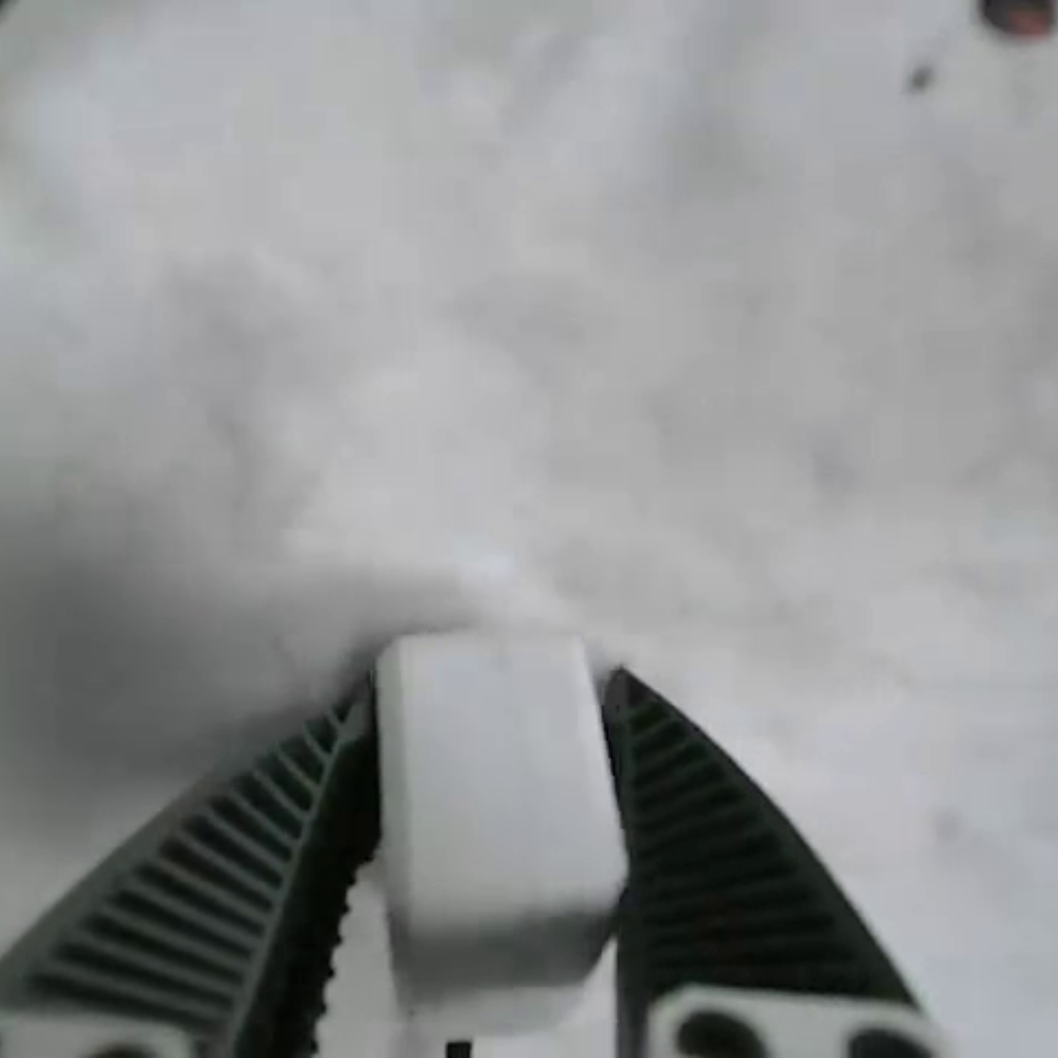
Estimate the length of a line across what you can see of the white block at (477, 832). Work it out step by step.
True size ≈ 2.4 cm
Opposite edges: (385, 842), (618, 819)
Size in the image = √((618 - 385)² + (842 - 819)²) = 234 px
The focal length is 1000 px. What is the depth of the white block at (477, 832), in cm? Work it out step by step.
Distance from the camera = focal length · true size / size in the image = 1000 · 2.4 / 234 = 10.3 cm
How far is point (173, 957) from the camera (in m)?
0.084
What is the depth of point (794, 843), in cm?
9.6
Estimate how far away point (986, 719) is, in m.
0.142
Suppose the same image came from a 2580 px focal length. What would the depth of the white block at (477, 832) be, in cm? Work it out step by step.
Distance from the camera = focal length · true size / size in the image = 2580 · 2.4 / 234 = 26.5 cm
